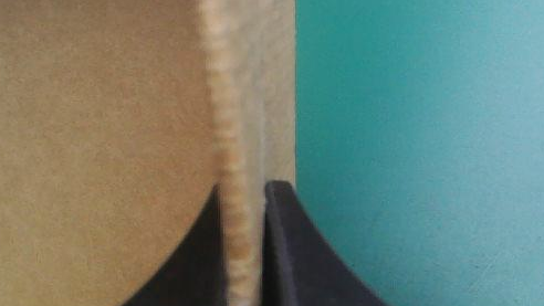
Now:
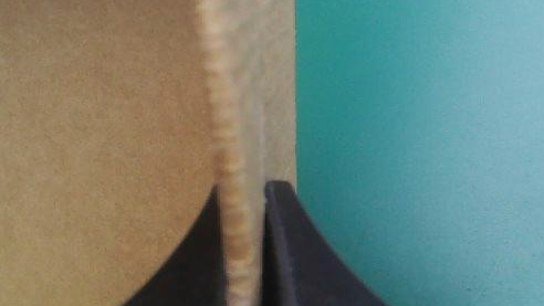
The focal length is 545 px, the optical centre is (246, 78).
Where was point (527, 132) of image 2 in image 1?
[533, 130]
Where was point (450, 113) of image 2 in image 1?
[457, 110]
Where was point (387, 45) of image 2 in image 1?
[395, 43]
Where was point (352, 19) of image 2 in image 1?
[361, 16]
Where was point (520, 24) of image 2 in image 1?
[527, 25]
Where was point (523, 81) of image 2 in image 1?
[529, 80]
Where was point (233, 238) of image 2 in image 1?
on the gripper
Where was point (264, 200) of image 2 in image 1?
on the gripper
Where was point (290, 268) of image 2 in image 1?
on the gripper
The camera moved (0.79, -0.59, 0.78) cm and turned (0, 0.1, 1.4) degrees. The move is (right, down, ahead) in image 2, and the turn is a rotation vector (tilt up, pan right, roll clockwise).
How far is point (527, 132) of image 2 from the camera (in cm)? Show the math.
Match in image 1: (533, 130)
Lens distortion: small
Without the rotation = (533, 130) rotated by (0, -0.1, -1.4) degrees = (533, 123)
Shift in y = 123 - 132 = -9 px, too small to triangulate
Estimated depth ≈ 41.2 cm
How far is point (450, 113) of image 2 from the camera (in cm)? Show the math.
Match in image 1: (457, 110)
Lens distortion: small
Without the rotation = (457, 110) rotated by (0, -0.1, -1.4) degrees = (457, 105)
Shift in y = 105 - 113 = -8 px, too small to triangulate
Estimated depth ≈ 44.2 cm
